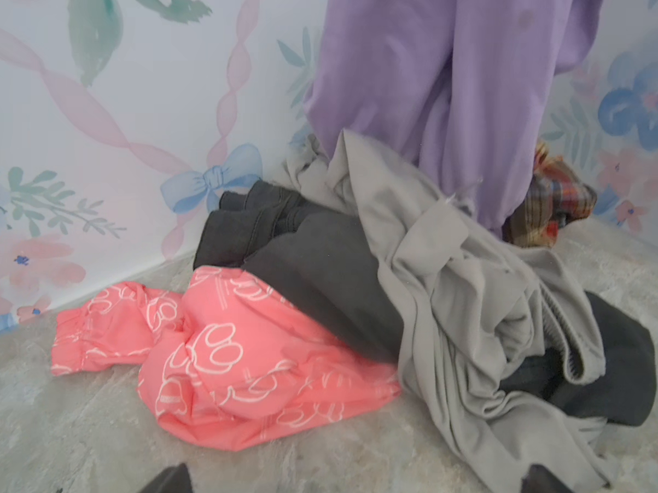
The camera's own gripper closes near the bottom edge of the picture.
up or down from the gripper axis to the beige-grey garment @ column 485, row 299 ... Down
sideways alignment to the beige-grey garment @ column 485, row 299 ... Right: 4.3 in
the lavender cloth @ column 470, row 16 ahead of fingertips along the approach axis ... 10.0 in
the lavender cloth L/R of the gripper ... Right
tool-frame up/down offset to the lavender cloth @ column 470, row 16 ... Up: 4.9 in
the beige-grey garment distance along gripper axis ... 7.8 in
